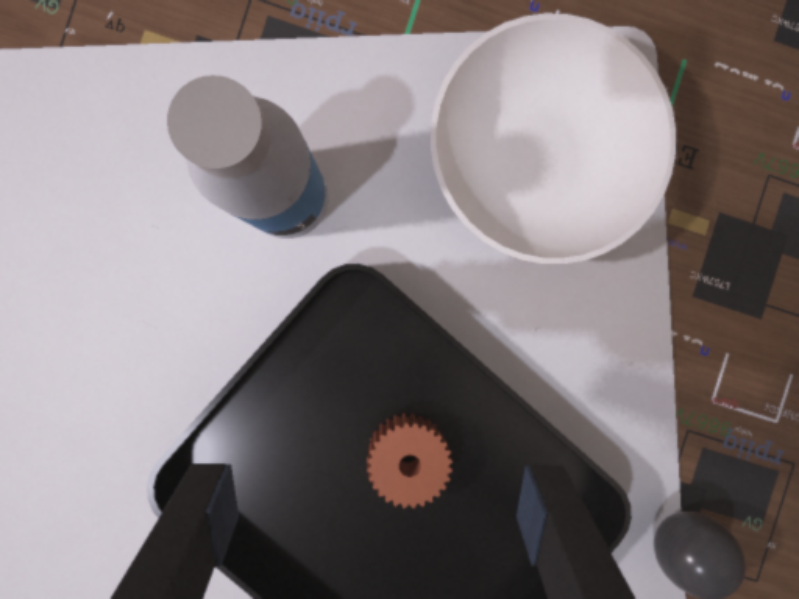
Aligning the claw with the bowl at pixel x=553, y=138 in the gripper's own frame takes 9.9cm to the right and 7.8cm up.
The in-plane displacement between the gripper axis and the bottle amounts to 4.2cm to the left and 8.2cm up.
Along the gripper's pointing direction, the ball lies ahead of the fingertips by 6.5cm.
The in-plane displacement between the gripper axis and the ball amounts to 16.3cm to the right and 11.8cm down.
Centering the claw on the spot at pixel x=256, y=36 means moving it 7.1cm to the left and 13.2cm up.
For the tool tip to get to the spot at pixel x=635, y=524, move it 15.0cm to the right, 13.5cm down and 9.9cm forward.
